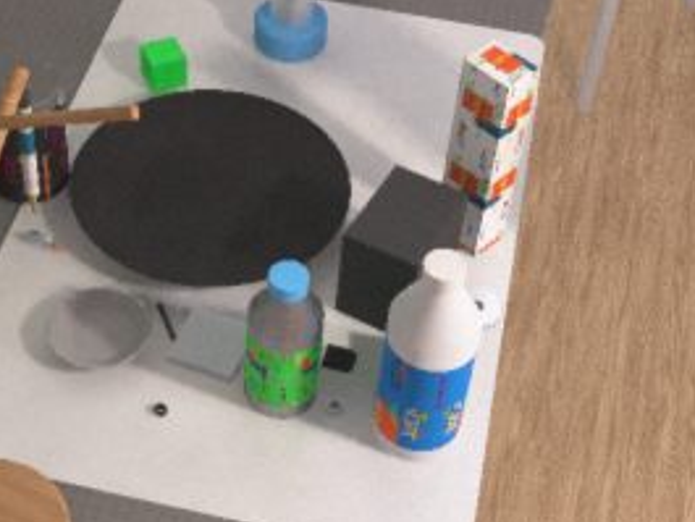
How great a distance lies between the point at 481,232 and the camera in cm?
127.0

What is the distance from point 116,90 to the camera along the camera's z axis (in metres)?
1.407

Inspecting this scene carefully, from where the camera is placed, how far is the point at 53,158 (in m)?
1.263

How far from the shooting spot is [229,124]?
1.371 m

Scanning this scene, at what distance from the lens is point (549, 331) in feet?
7.014

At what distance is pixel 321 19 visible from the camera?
4.754 ft

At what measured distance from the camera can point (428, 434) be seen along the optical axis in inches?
43.88

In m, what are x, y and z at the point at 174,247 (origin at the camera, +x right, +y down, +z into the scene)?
(-0.150, -0.011, 1.267)

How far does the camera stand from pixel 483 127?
3.918 ft

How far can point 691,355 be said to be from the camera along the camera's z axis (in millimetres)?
2130
